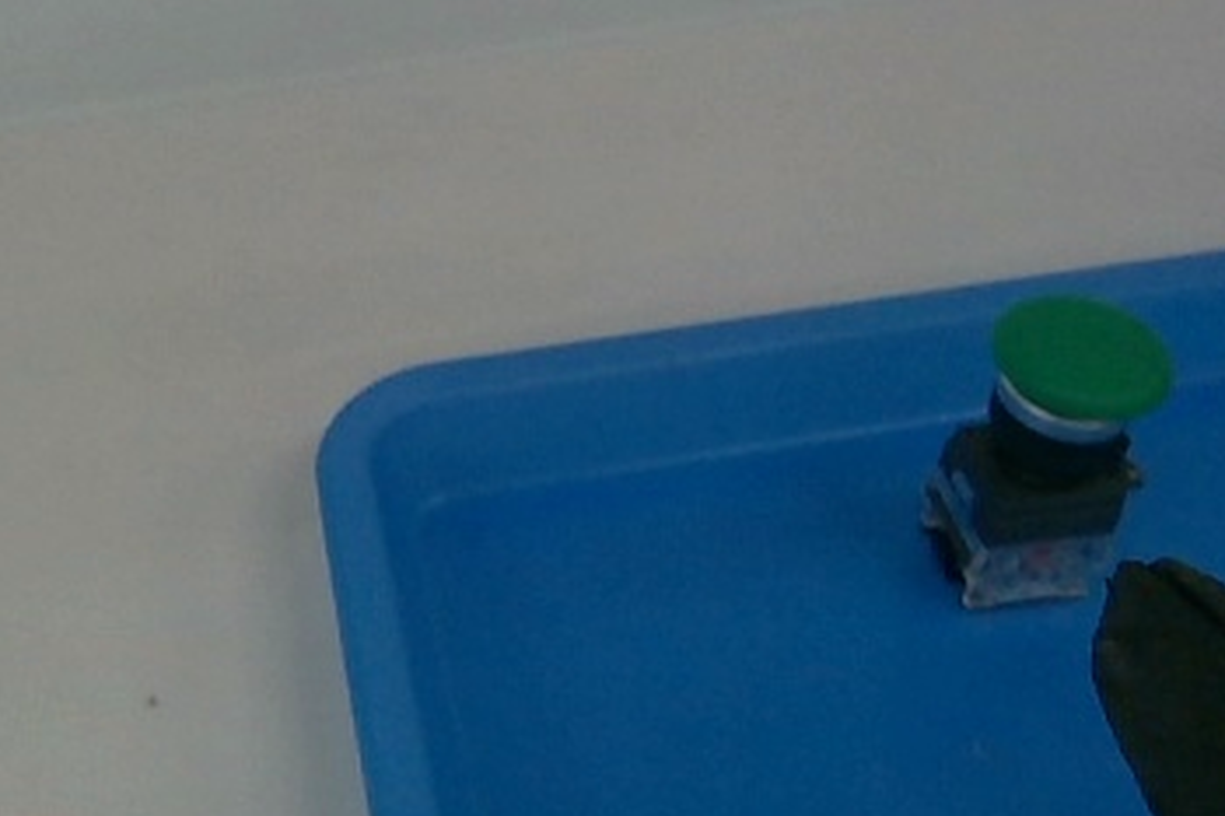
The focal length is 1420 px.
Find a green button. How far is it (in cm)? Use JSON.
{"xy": [1083, 358], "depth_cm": 30.5}
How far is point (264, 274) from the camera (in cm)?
46.3
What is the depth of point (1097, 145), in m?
0.498
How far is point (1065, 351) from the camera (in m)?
0.306
